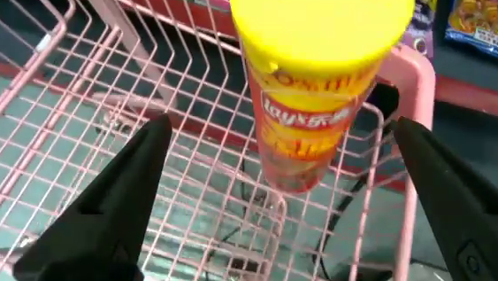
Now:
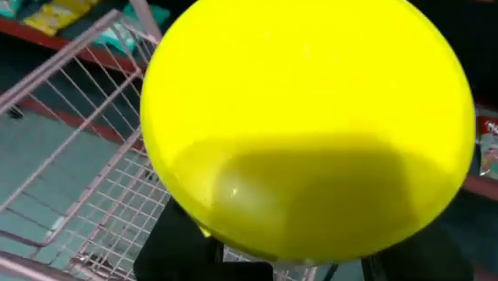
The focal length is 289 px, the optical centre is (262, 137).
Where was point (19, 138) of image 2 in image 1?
out of view
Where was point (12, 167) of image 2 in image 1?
out of view
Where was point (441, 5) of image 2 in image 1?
out of view
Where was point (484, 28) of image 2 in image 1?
out of view
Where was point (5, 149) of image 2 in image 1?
out of view
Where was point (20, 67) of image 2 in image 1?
out of view
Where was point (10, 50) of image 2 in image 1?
out of view
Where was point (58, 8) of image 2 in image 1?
out of view
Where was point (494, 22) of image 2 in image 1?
out of view
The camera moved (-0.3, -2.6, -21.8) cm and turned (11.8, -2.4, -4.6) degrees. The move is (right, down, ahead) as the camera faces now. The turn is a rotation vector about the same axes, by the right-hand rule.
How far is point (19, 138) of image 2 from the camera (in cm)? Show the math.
Same point in image 1: out of view, so can't triangulate
Depth: about 115.7 cm
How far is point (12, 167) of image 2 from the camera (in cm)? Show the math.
Same point in image 1: out of view, so can't triangulate
Depth: about 111.2 cm
